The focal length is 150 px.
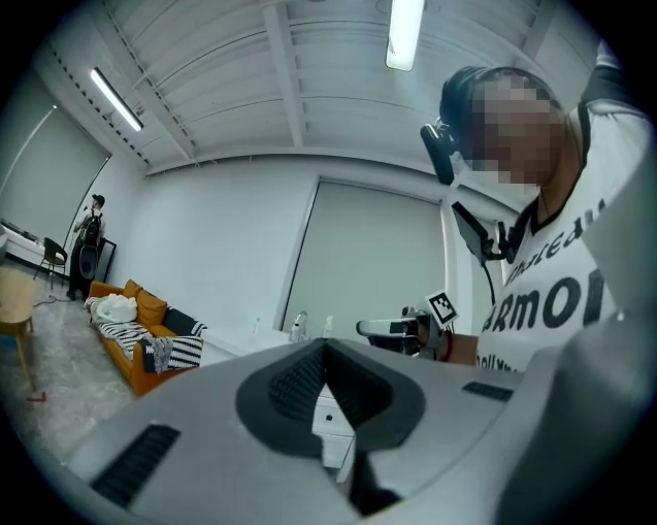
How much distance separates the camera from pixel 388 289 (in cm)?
140.6

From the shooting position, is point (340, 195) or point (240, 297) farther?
point (340, 195)

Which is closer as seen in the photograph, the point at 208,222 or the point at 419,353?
the point at 419,353

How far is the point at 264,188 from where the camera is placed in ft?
4.928

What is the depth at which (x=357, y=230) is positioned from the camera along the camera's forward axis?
1532 millimetres

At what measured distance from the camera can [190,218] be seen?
1.411m

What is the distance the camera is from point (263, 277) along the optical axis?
1.214 meters

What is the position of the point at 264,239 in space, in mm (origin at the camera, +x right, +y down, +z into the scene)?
(-569, -203, 1319)

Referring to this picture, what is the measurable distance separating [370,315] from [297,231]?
0.984 meters

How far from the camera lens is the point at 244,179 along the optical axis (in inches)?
60.87

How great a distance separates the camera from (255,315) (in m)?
1.127

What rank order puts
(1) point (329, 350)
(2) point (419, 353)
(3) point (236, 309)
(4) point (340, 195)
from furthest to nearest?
(4) point (340, 195) → (3) point (236, 309) → (2) point (419, 353) → (1) point (329, 350)

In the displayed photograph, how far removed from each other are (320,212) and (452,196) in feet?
5.742

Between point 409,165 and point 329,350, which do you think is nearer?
point 329,350

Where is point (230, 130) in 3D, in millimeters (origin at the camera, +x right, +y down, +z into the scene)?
(-1117, -1523, 1281)

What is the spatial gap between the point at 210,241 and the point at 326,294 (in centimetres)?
124.7

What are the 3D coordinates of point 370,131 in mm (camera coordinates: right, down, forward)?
(443, -1360, 1307)

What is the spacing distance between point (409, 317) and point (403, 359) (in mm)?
250

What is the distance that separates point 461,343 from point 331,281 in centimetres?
114.4

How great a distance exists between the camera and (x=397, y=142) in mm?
1370

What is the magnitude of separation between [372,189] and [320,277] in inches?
49.01

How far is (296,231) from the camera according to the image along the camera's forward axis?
1345 millimetres

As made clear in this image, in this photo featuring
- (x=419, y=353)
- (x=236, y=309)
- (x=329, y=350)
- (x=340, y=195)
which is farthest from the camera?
(x=340, y=195)
